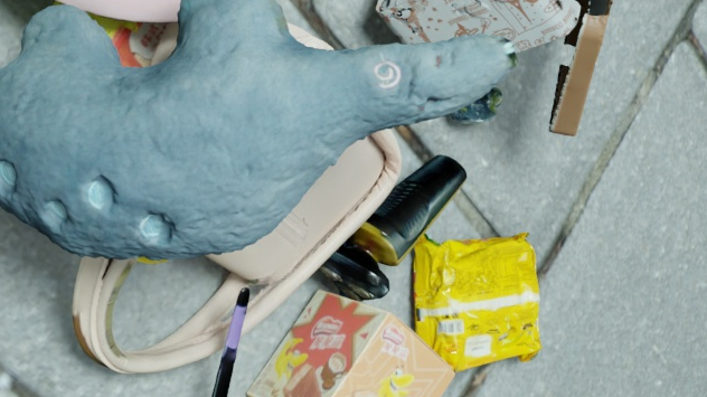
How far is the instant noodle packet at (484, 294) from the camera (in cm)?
82.8
